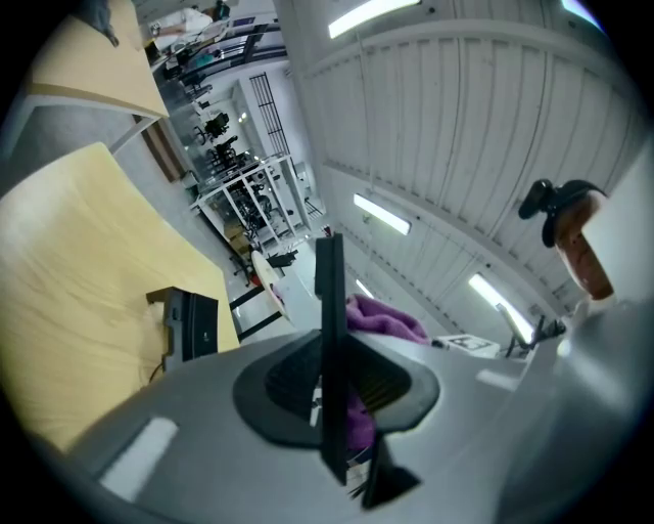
the handset at (192, 325) depth estimate - 0.21 meters
the point at (222, 150) depth estimate - 4.00 meters
the point at (192, 254) camera depth - 0.42 meters
measured depth of the point at (457, 228) - 1.45 meters
spatial distance the point at (395, 203) to the handset at (192, 325) - 2.70 meters
d(the point at (322, 141), the point at (192, 254)) - 3.58 meters
depth to the point at (395, 203) - 2.34 meters
the point at (445, 204) observed depth - 1.60 meters
